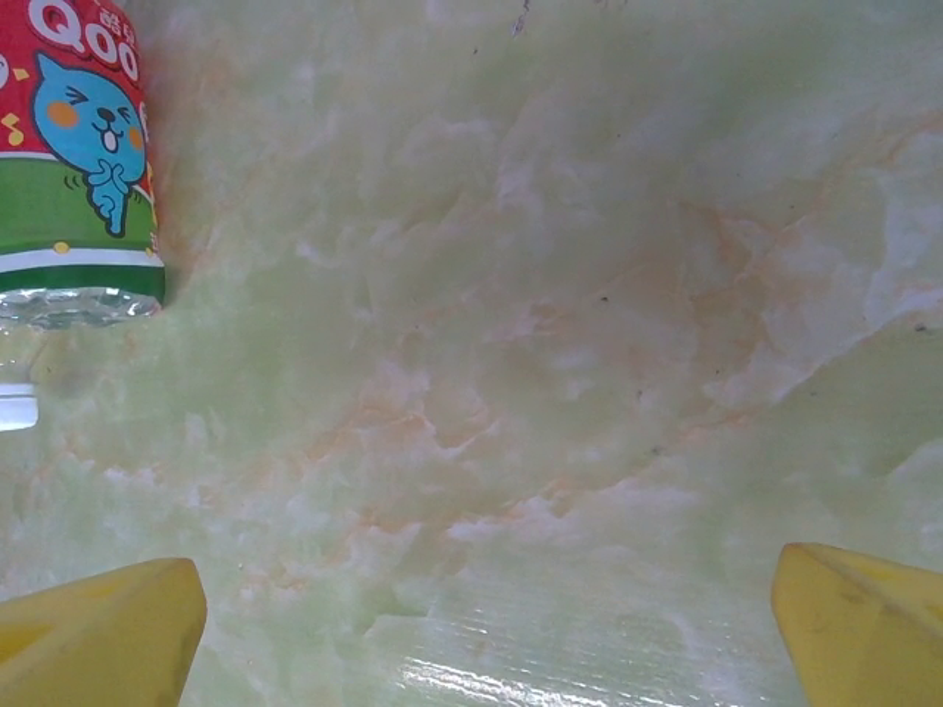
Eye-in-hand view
In this photo, would you say the white cap at (x=18, y=396) is down or up from the label?
A. up
B. down
Answer: B
The label right or left of gripper?
A. left
B. right
Answer: A
left or right: which way should the white cap at (x=18, y=396) move to be centred horizontally in the shot?
A. left
B. right
Answer: B
